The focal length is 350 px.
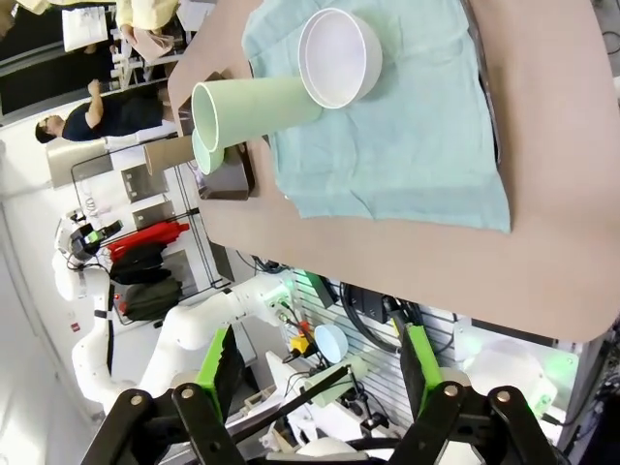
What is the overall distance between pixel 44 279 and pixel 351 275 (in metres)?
4.110

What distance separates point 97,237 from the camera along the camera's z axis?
2.764 feet

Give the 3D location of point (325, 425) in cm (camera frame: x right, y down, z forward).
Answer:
(4.8, 64.8, 111.6)

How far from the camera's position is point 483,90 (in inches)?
10.17

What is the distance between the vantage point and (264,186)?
27.72 inches

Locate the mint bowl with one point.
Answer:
[205, 156]

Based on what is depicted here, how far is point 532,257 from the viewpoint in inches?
11.63

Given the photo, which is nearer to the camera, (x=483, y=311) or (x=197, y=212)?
(x=483, y=311)

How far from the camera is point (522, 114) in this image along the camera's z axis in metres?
0.257

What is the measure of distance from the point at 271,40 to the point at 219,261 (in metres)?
4.159

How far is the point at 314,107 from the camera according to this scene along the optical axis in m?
0.456

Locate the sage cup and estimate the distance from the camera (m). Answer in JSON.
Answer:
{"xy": [257, 108], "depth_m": 0.398}

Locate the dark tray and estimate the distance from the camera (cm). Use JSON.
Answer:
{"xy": [231, 178], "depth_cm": 83.8}

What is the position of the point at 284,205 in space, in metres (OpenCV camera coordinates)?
(-0.052, -0.063, 0.666)

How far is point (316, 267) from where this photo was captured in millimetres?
647

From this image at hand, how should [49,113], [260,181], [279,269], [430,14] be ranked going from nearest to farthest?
[430,14] → [260,181] → [279,269] → [49,113]

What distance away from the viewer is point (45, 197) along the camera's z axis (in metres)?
3.134

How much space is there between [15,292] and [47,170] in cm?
138.0

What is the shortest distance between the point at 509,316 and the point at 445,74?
25.9 cm

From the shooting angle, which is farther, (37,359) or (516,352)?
(37,359)
